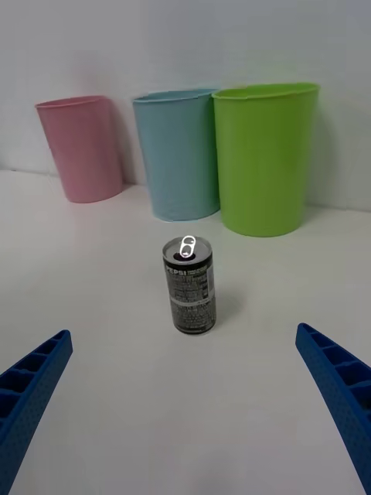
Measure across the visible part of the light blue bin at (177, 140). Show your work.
True size ~ 26.7 cm
Opposite edges: (173, 91), (182, 220)
Size in the image = sqrt((182 - 173)**2 + (220 - 91)**2) = 129 px
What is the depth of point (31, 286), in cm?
46.4
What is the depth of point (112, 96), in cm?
72.0
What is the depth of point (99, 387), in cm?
30.3
